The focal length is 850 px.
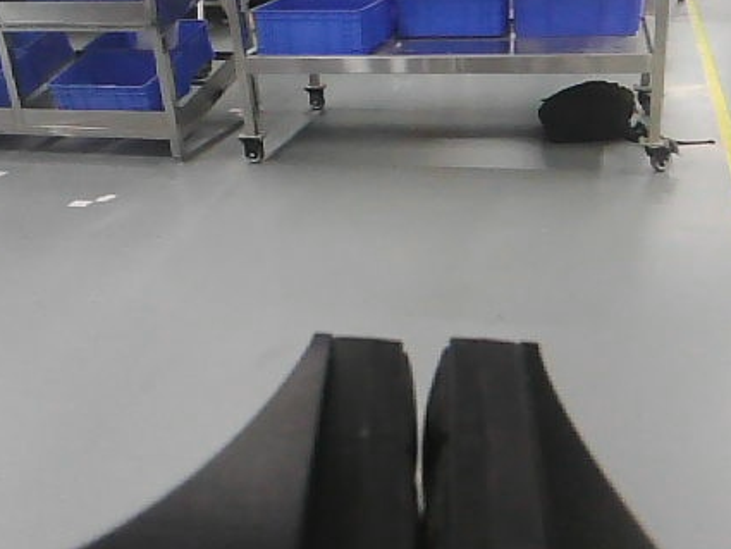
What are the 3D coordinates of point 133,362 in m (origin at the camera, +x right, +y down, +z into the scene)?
(-0.501, 0.188, 1.888)

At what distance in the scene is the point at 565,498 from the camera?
0.272ft

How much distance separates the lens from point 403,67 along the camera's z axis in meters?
2.809

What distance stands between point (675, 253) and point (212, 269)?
120.6 centimetres

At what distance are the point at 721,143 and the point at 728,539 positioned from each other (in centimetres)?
191.8

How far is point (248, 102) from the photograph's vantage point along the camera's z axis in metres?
2.968

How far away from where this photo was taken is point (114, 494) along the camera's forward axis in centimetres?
151.2

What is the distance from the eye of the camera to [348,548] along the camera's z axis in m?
0.078

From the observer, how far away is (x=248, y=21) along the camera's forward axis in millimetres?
3175

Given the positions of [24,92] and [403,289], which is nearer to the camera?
[403,289]

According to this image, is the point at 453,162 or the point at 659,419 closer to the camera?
the point at 659,419

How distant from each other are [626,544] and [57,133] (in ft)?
11.066

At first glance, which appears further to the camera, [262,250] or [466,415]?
[262,250]

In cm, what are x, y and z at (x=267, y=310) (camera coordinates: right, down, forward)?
(-23.2, 8.5, 204.5)

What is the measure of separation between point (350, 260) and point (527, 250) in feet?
1.547

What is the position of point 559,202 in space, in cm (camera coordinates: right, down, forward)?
(58.3, -21.6, 252.6)

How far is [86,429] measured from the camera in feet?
5.525

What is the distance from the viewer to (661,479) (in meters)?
1.450

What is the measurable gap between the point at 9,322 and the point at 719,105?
2659 mm

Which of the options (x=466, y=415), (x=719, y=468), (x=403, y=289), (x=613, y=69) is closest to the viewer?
(x=466, y=415)

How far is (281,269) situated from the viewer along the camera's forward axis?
88.39 inches

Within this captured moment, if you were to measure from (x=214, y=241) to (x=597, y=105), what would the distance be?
145.5cm

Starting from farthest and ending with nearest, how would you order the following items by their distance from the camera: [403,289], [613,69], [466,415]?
[613,69], [403,289], [466,415]
